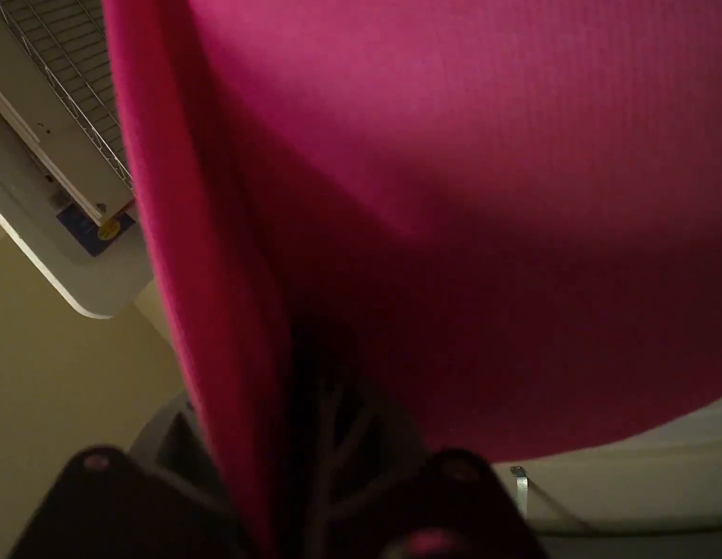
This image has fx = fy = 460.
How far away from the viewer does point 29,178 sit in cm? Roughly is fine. Approximately 61 centimeters.
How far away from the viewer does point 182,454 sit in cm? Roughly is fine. Approximately 8 centimeters.
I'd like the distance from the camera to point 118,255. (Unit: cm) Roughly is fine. Approximately 71 centimeters.
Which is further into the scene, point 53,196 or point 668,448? Point 668,448.
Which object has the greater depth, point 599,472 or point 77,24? Point 599,472.
